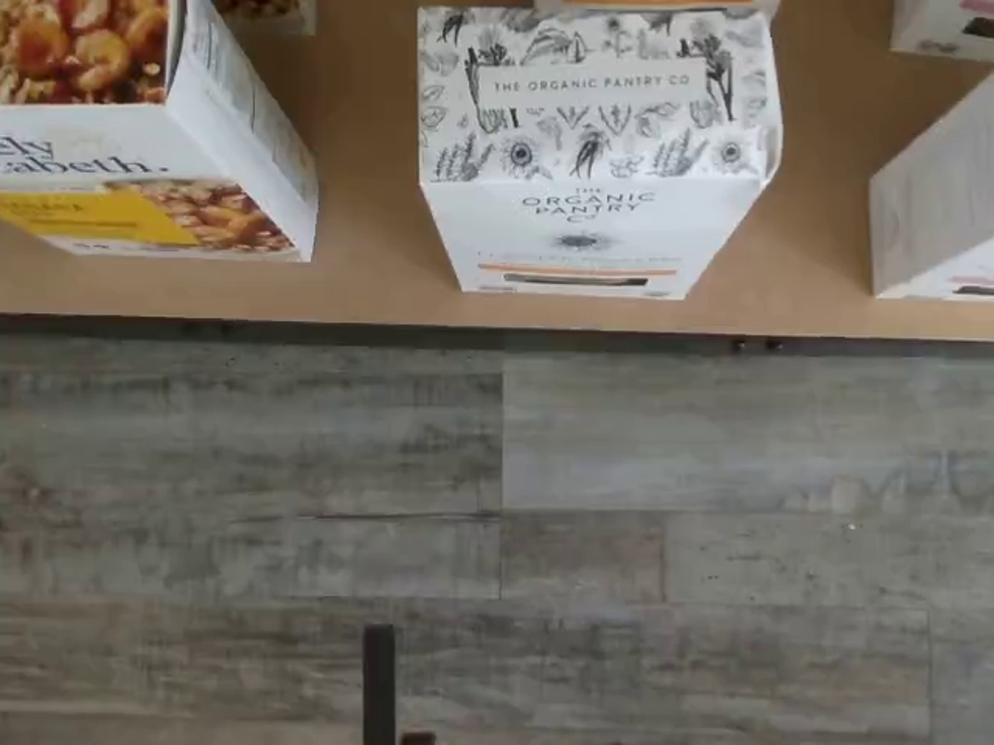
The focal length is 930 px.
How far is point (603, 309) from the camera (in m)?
0.500
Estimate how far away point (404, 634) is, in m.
0.555
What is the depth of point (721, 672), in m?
0.545
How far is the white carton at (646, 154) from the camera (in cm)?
31.8
